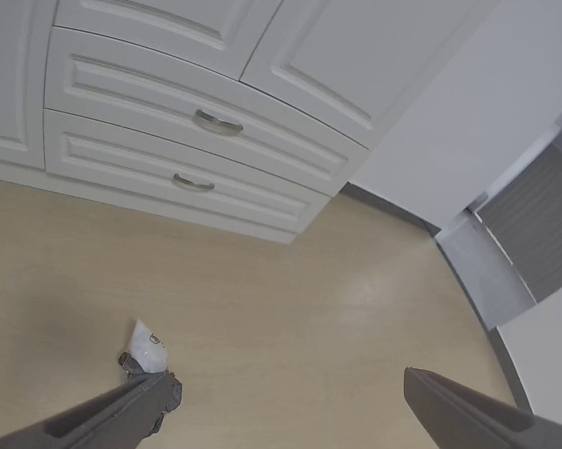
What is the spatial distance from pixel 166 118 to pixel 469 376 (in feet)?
5.496

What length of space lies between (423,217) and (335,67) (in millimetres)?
1723

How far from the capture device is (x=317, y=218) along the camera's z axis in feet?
3.901

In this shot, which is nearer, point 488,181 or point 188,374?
point 188,374

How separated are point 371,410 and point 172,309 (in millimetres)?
646

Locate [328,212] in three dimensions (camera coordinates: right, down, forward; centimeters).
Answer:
(24.6, -6.2, 128.7)

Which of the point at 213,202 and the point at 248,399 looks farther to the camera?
the point at 213,202

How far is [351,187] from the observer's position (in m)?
1.542

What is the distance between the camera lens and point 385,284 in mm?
1119

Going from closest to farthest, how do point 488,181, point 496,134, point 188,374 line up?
point 188,374, point 496,134, point 488,181

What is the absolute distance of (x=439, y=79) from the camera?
1047 millimetres

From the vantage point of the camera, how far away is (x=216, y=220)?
0.775 m

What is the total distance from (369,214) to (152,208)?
1.285 m

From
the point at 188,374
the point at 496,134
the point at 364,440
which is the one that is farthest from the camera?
the point at 496,134

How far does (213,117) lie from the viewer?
52.6cm

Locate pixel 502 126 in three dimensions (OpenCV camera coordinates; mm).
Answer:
(1415, -663, 1270)

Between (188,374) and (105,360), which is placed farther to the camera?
(188,374)

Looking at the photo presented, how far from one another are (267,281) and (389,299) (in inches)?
24.59

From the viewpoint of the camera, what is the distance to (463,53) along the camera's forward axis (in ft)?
3.095

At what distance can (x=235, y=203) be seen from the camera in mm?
731

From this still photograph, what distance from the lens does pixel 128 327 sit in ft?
1.544

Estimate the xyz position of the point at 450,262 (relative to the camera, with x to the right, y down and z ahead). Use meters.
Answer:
(1.463, 0.303, 1.918)

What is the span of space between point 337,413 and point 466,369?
3.216ft
